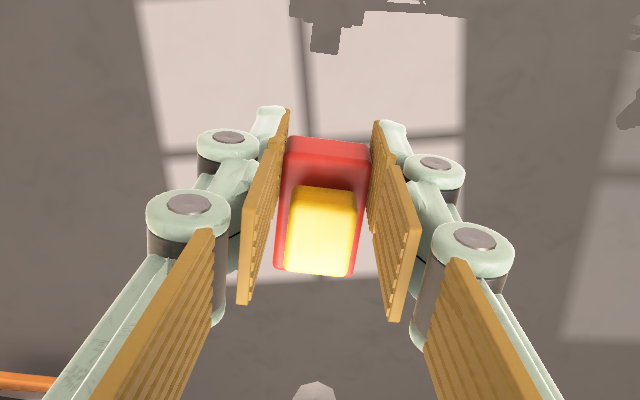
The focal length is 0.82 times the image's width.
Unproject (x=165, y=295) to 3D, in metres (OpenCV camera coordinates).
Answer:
(-0.030, 0.018, 0.101)

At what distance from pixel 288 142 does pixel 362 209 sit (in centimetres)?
4.1

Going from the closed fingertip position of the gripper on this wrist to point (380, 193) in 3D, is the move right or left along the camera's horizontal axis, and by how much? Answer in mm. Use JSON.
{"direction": "right", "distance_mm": 19}

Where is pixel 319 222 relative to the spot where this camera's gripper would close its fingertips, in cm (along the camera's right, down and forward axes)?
(-0.3, 2.0, -0.8)

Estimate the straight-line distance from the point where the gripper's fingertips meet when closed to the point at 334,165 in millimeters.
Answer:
4

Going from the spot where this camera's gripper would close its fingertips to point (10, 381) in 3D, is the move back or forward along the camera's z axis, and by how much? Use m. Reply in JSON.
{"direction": "forward", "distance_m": 0.387}

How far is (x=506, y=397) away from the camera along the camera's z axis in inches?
3.68

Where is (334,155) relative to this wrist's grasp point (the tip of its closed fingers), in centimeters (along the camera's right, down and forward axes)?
(0.3, -0.7, 0.3)

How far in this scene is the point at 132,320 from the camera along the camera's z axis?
3.70 inches

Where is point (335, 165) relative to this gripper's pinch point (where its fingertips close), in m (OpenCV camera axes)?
(0.003, -0.002, 0.001)

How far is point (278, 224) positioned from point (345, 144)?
0.144ft

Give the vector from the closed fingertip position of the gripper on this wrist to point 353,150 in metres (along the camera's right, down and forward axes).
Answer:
(0.011, -0.009, 0.011)

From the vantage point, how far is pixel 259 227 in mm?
147

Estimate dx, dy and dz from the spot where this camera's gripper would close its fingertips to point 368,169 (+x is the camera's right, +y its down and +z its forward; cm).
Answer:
(1.6, -0.1, 0.2)

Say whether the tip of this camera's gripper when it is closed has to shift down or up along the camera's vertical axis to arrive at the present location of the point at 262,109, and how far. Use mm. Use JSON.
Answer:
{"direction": "up", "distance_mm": 25}

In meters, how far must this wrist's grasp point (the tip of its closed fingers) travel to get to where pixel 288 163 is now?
0.016

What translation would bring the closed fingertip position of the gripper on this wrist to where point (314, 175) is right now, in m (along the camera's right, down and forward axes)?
(-0.005, 0.001, 0.003)

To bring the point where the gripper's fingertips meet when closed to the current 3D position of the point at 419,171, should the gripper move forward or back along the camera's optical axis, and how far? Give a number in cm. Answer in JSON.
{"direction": "back", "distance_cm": 3.2}

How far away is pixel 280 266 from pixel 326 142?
0.187ft

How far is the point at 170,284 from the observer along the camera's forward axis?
104mm
